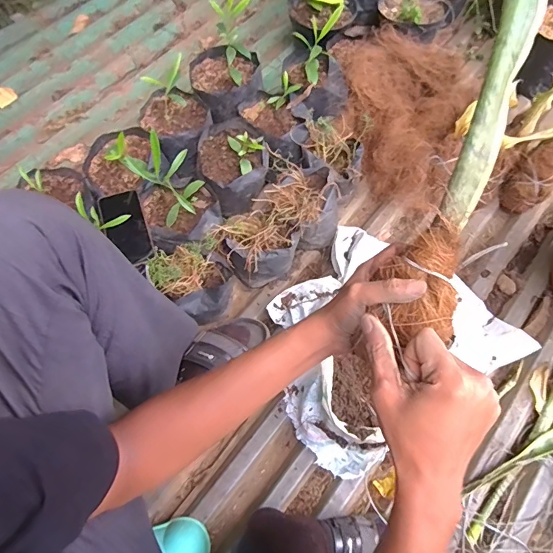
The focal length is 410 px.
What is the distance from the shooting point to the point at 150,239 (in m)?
0.75

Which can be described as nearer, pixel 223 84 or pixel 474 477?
pixel 474 477

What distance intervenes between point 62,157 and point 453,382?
38.83 inches

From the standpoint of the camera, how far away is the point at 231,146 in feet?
2.66

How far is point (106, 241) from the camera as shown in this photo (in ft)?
1.44

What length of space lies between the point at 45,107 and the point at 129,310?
0.83 meters

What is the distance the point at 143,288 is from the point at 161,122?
1.570 ft

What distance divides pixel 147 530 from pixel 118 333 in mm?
233

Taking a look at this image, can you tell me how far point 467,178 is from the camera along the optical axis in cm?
39.5

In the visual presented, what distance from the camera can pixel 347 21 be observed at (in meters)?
0.99

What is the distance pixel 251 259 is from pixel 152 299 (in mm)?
273

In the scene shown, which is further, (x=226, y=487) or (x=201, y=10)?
(x=201, y=10)

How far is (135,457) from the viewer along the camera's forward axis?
401 mm

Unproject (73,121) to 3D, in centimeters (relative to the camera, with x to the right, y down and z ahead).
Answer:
(-49.8, -37.9, 100.8)

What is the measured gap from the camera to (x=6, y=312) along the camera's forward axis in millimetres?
334

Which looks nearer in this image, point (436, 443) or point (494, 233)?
point (436, 443)

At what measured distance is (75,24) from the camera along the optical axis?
1.12 m

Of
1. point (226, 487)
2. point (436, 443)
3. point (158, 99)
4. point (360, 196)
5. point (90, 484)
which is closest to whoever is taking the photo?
point (436, 443)

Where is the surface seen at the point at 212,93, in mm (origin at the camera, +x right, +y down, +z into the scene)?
(-134, -385, 867)

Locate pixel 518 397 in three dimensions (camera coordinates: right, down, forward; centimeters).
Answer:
(44.0, 21.9, 74.8)

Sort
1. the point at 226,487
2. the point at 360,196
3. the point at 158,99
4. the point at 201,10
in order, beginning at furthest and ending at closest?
the point at 201,10 > the point at 360,196 > the point at 158,99 > the point at 226,487

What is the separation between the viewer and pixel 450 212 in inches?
15.55

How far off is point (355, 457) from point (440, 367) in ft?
1.49
